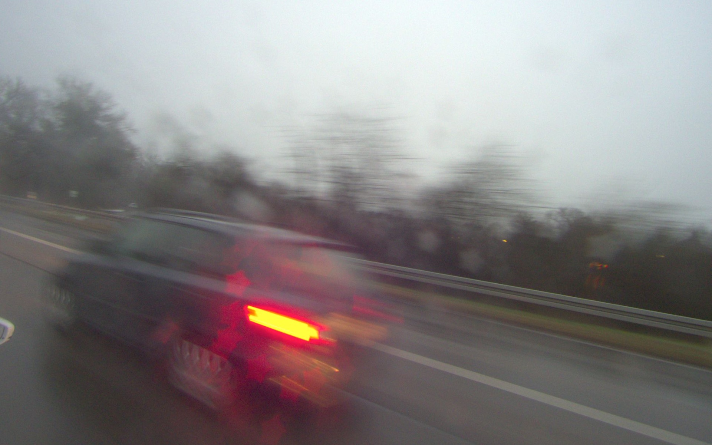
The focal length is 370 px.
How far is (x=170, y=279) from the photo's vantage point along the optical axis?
10.5 ft

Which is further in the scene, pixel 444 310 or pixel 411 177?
pixel 411 177

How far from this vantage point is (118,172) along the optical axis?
65.6m

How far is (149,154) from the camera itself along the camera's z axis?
32.4 meters

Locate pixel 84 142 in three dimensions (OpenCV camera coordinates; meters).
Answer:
(-38.79, -12.32, 52.04)

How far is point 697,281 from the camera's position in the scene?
543 inches

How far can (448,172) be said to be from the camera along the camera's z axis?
22.6m

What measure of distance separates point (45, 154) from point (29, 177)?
3159cm

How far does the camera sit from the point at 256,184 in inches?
999

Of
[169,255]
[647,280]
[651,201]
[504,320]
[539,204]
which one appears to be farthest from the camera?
[539,204]

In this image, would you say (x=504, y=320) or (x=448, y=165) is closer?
(x=504, y=320)

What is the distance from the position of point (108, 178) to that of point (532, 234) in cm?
7211

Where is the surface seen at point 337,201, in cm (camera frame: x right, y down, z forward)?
(-118, -172, 2137)

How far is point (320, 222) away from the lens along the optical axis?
23.2m

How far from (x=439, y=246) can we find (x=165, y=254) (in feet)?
51.8

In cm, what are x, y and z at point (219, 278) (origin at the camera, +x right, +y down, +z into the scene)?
(-103, 33, 274)

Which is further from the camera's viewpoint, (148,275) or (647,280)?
(647,280)

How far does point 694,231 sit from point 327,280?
78.3 ft

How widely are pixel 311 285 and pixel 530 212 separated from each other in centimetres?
1786

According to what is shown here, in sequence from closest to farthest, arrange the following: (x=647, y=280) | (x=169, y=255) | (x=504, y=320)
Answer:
(x=169, y=255) < (x=504, y=320) < (x=647, y=280)

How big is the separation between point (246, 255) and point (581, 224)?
21301 mm

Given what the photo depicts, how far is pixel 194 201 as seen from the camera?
29.2 m

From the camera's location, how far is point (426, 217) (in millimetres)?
19480
